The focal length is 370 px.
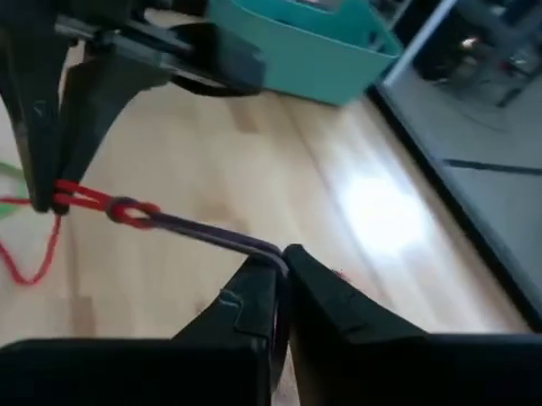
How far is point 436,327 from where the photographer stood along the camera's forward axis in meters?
0.285

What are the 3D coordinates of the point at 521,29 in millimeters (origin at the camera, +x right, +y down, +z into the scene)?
(1720, -1194, 2601)

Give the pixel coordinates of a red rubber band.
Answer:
(31,230)

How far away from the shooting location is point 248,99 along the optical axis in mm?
375

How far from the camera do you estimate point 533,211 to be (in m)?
2.242

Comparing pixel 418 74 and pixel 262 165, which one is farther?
pixel 418 74

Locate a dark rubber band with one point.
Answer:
(211,236)

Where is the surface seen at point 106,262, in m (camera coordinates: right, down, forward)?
(-0.098, 0.035, 0.213)

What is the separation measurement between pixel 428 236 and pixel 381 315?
31.0 centimetres

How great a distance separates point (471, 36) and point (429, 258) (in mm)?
2839

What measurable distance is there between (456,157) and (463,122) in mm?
535

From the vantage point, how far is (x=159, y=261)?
0.227 metres

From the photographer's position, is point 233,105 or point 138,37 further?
point 233,105

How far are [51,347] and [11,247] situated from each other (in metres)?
0.205

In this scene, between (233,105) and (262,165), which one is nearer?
(262,165)

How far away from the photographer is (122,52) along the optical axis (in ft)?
0.475

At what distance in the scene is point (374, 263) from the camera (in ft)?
0.984

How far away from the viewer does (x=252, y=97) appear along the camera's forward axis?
0.379 meters

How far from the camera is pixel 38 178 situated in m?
0.146
